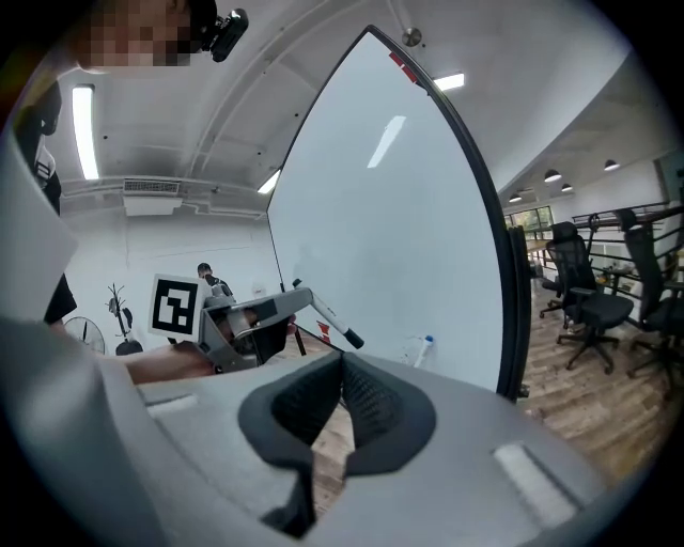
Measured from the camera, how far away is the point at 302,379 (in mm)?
72

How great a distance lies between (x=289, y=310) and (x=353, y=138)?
0.40m

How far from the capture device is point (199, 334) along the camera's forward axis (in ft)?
0.41

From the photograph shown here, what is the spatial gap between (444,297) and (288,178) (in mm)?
784

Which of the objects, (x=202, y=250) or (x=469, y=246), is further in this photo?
(x=202, y=250)

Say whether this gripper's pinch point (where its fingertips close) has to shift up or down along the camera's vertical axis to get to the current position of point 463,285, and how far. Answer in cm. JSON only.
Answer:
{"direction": "up", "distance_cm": 3.2}

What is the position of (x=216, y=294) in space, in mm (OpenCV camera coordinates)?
(-169, 30, 181)

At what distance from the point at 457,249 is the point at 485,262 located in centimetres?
4.5

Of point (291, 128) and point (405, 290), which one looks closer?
point (405, 290)

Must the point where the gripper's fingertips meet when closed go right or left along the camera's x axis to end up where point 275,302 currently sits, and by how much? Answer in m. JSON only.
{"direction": "left", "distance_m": 0.074}

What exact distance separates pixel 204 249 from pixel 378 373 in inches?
156.56

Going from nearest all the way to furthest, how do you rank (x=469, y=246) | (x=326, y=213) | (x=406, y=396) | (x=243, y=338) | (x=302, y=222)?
1. (x=406, y=396)
2. (x=243, y=338)
3. (x=469, y=246)
4. (x=326, y=213)
5. (x=302, y=222)

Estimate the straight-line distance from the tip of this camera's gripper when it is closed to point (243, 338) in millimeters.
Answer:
129

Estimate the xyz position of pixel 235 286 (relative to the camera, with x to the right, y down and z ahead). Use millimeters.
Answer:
(-2313, 321, 3085)

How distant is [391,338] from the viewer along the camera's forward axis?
1.208 ft

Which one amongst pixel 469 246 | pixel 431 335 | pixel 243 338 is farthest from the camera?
pixel 431 335

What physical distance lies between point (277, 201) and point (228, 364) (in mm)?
942

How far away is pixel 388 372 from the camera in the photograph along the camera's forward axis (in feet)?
0.25

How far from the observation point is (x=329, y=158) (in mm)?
406

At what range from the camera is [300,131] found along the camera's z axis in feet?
1.64

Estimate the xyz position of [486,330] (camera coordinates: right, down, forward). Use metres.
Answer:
(0.222, 0.091, 0.192)

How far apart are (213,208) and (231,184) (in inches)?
26.78

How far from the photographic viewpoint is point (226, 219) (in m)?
3.15

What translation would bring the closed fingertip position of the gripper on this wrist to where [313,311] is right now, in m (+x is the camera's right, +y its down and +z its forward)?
(-0.136, 0.138, 0.651)

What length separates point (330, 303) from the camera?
23.23 inches

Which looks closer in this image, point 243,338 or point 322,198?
point 243,338

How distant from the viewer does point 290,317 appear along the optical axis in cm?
21.5
